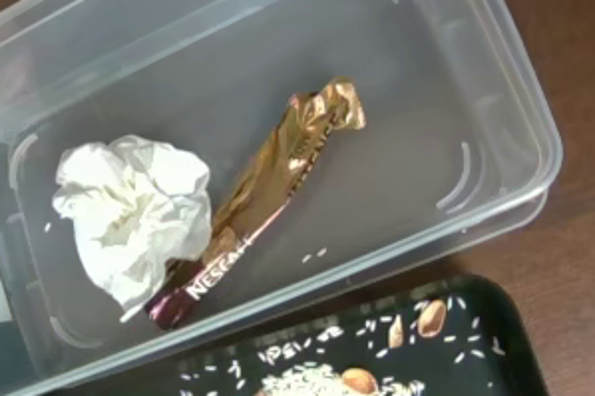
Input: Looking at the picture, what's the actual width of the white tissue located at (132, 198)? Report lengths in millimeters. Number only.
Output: 84
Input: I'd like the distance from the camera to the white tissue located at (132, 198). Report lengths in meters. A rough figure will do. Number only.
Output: 0.35
